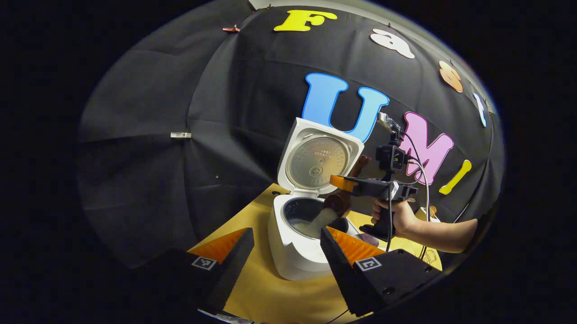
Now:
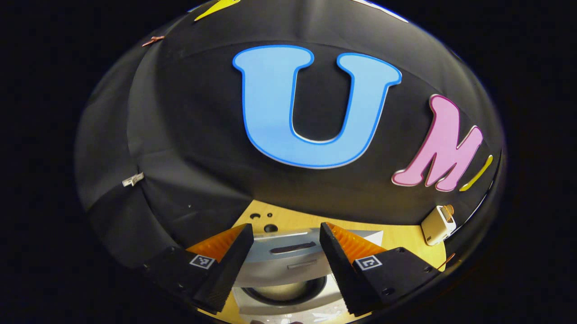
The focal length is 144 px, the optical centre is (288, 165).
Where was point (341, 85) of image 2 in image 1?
[358, 102]
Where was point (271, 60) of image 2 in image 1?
[326, 83]
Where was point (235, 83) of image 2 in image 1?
[303, 89]
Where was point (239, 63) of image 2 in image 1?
[309, 80]
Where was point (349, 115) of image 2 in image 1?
[359, 119]
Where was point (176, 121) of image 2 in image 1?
[242, 102]
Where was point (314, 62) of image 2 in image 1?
[347, 89]
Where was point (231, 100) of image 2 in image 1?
[296, 99]
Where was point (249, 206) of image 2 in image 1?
[269, 188]
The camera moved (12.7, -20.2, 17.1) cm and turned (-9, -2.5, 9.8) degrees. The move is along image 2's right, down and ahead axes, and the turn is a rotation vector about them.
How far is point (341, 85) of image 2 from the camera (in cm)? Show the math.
In image 1: (358, 102)
Lens distortion: too large to triangulate
Depth by eye ~ 22.3 cm
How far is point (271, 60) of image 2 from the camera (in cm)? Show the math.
In image 1: (326, 83)
Lens distortion: too large to triangulate
Depth by eye ~ 21.1 cm
